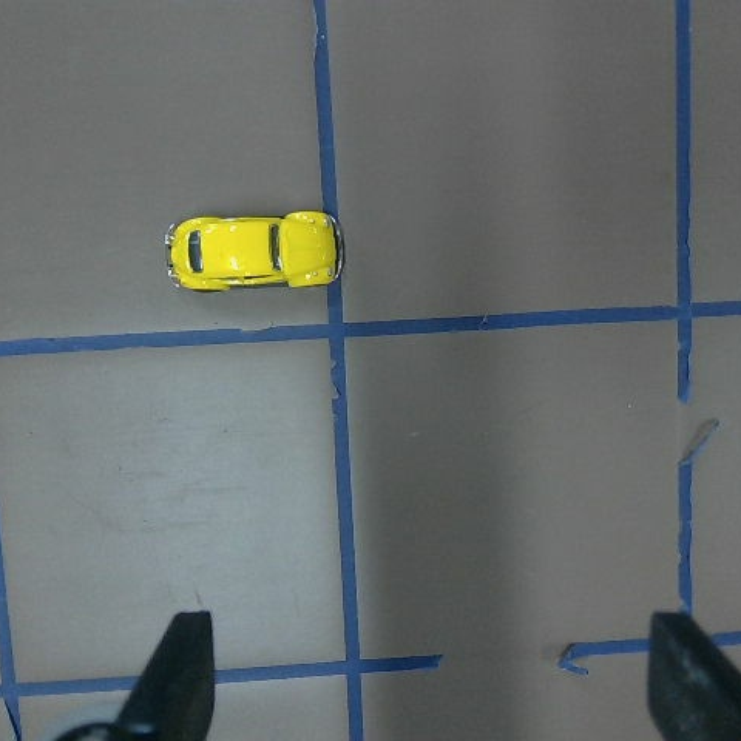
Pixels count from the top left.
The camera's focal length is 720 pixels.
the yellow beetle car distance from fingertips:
32.1 centimetres.
